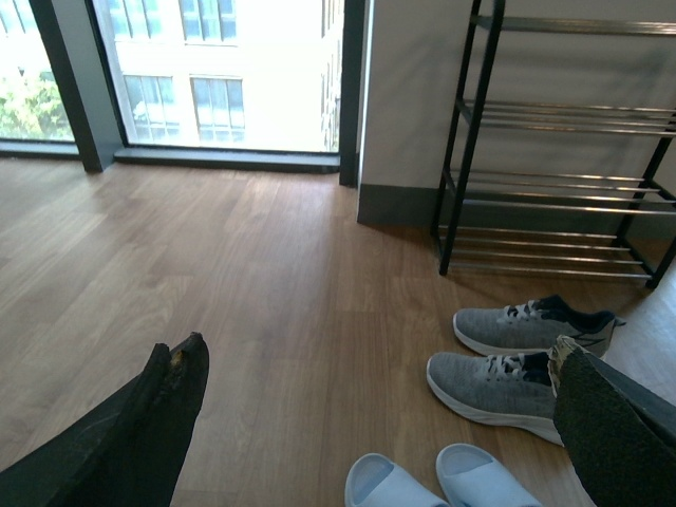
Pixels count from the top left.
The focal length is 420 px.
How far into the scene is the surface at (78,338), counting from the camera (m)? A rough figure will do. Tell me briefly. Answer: The depth of the surface at (78,338) is 0.76 m.
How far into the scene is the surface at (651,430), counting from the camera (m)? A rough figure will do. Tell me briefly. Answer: The depth of the surface at (651,430) is 0.07 m.
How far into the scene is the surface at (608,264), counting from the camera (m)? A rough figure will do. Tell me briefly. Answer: The depth of the surface at (608,264) is 1.00 m.
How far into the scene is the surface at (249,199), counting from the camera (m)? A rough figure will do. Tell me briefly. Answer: The depth of the surface at (249,199) is 1.25 m.
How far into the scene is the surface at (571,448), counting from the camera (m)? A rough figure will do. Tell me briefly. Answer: The depth of the surface at (571,448) is 0.09 m.
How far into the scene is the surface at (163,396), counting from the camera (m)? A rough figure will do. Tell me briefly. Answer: The depth of the surface at (163,396) is 0.08 m.
